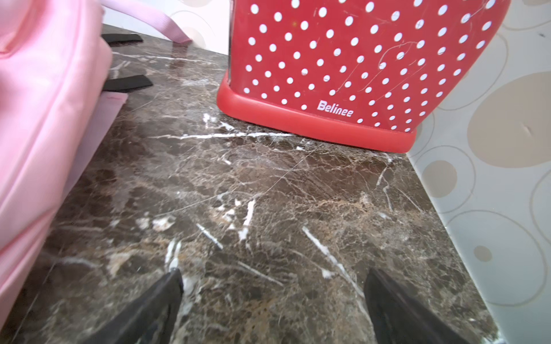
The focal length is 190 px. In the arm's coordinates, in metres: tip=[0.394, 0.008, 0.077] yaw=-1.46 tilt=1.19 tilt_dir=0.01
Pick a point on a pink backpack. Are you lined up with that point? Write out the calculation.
Pink backpack: pixel (58, 113)
Spot straight below the gripper: (254, 304)
Gap right in the picture ≈ -0.145 m
Gap up in the picture ≈ 0.083 m
Picture right, in the arm's axes = (cos(yaw), sin(yaw)) = (cos(-1.46), sin(-1.46)) = (0.111, -0.994)
Picture up, in the arm's axes = (-sin(yaw), cos(yaw)) = (0.994, 0.111)
Move = gap right · picture right + gap up · picture up = -0.145 · (0.111, -0.994) + 0.083 · (0.994, 0.111) = (0.066, 0.153) m
Goal = tip + move = (0.394, 0.008) + (0.066, 0.153) = (0.460, 0.161) m
Distance to move = √(0.066² + 0.153²) = 0.167 m
Lined up (within 0.02 m)? 0.167 ≥ 0.02, so no
